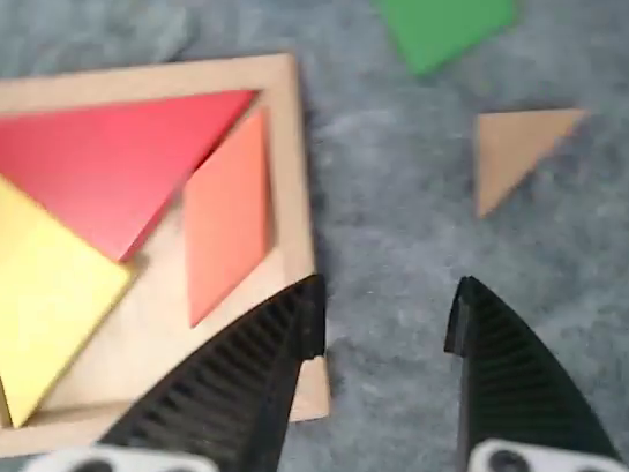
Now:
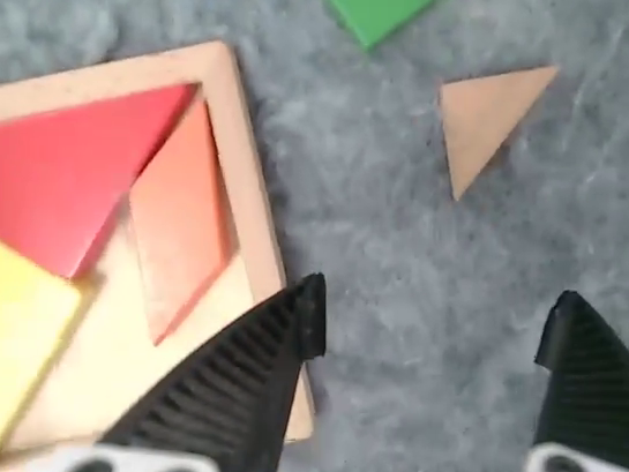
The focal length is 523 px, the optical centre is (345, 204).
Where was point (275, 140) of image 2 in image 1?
[322, 149]
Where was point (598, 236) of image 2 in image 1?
[602, 262]
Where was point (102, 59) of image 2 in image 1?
[170, 58]
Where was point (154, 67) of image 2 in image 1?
[220, 72]
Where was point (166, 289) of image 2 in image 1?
[210, 275]
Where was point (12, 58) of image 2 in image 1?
[85, 47]
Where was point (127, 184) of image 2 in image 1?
[182, 177]
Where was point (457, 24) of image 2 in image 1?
[500, 60]
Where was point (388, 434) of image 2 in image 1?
[394, 421]
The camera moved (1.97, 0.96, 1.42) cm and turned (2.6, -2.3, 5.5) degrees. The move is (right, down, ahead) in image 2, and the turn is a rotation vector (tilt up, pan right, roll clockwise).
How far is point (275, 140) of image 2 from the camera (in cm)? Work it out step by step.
In image 1: (322, 149)
Lens distortion: small
With the camera's turn undone = (322, 149) rotated by (-2.6, 2.3, -5.5) degrees = (339, 174)
Parallax in x = 339 − 275 = 64 px
Pixels from centre = 339 − 345 = -6 px
Depth = (focal length × move right − pixels from centre × move ahead) / parallax = (523 × 1.97 − (-6) × 1.42) / 64 = (1030.31 − (-8.52)) / 64 = 1038.83 / 64 = 16.2 cm
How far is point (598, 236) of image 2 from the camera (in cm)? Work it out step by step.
In image 1: (602, 262)
Lens distortion: small
With the camera's turn undone = (602, 262) rotated by (-2.6, 2.3, -5.5) degrees = (636, 261)
Parallax in x = 636 − 598 = 38 px
Pixels from centre = 636 − 345 = 291 px
Depth = (focal length × move right − pixels from centre × move ahead) / parallax = (523 × 1.97 − 291 × 1.42) / 38 = (1030.31 − 413.22) / 38 = 617.09 / 38 = 16.2 cm
